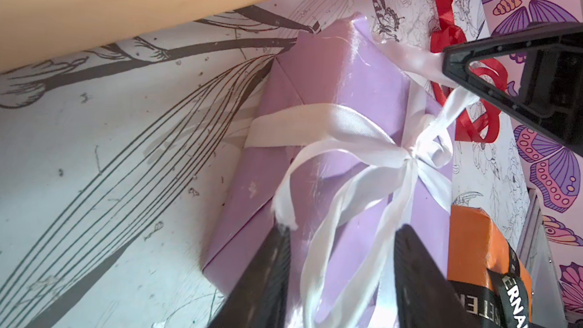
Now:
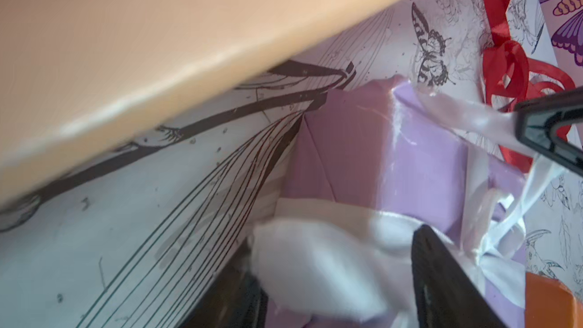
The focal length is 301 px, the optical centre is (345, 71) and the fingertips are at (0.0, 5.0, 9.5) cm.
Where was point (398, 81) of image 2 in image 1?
[357, 16]
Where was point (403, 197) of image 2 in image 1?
[357, 100]
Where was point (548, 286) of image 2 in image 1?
[472, 213]
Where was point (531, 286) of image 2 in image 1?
[459, 215]
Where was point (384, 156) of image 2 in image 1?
[344, 67]
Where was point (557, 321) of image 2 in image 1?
[477, 238]
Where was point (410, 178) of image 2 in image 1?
[364, 88]
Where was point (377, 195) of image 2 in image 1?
[337, 95]
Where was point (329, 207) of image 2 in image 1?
[299, 111]
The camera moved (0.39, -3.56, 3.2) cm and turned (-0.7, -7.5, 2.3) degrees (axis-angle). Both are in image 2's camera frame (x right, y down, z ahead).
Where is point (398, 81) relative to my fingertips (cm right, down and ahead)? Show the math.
In image 1: (357, 16)
Lens distortion: small, but non-square pixels can throw off triangulation
Depth ≈ 13.6 cm
Right of the camera = (x - centre x) · depth / focal length = (398 - 345) · 13.6 / 301 = 2.4 cm
Down from the camera = (y - centre y) · depth / focal length = (81 - 71) · 13.6 / 301 = 0.5 cm
Offset = (right, down, depth) - fingertips = (2.4, 0.5, 13.6) - (0.0, 5.0, 9.5) = (2.4, -4.5, 4.1) cm
Between the fingers? no
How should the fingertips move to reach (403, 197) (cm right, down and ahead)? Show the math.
In image 1: (357, 100)
Lens distortion: small
With the camera's turn undone = (357, 100) rotated by (0.7, 7.5, -2.3) degrees = (398, 95)
Disparity in y = 95 - 197 = -102 px
Pixels from centre = 95 - 71 = 24 px
Depth = (focal length · move down - pixels from centre · move ahead) / disparity = (301 · (-3.56) - 24 · 3.2) / (-102) = (-1071.56 - 76.8) / (-102) = -1148.36 / (-102) = 11.3 cm
Right of the camera ≈ 2.2 cm
Down from the camera ≈ 4.5 cm
Offset = (right, down, depth) - fingertips = (2.2, 4.5, 11.3) - (0.0, 5.0, 9.5) = (2.2, -0.5, 1.8) cm
Between the fingers? no
